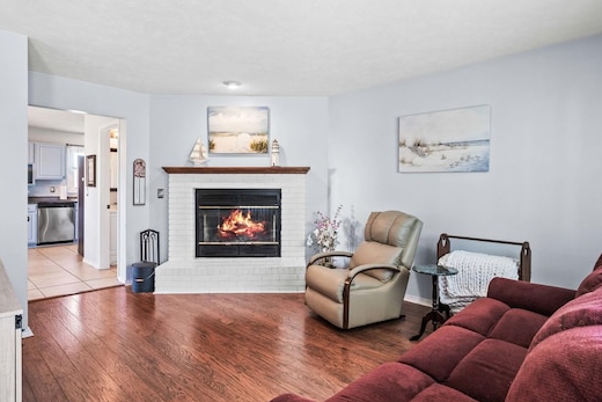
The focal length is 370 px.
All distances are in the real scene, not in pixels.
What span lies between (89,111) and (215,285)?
2530mm

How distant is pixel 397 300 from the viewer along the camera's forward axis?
3.37 metres

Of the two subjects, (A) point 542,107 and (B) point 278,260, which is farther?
(B) point 278,260

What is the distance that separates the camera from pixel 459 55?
10.7 feet

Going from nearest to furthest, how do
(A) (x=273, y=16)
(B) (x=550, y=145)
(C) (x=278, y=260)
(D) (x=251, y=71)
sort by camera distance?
(A) (x=273, y=16), (B) (x=550, y=145), (D) (x=251, y=71), (C) (x=278, y=260)

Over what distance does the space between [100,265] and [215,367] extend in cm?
382

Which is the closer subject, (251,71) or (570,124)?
(570,124)

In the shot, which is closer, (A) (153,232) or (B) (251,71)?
(B) (251,71)

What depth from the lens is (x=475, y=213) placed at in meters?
3.54

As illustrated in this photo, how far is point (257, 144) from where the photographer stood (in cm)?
484

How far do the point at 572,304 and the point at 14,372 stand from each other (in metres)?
2.13

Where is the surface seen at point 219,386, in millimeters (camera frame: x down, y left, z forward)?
(1172, 514, 2332)

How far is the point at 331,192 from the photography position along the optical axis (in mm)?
4893

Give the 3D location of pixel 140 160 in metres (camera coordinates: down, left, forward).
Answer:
(-0.53, 2.08, 4.81)

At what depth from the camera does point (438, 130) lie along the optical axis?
12.4 ft

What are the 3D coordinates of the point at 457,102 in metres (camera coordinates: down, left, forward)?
(-0.99, -1.58, 3.63)

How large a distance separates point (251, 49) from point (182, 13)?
748 millimetres

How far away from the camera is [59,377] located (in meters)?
2.45

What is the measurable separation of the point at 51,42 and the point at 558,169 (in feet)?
14.4

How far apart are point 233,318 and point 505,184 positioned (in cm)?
285

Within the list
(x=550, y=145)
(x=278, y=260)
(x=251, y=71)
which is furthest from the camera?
(x=278, y=260)

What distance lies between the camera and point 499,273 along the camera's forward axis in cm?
304

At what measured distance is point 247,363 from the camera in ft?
8.65
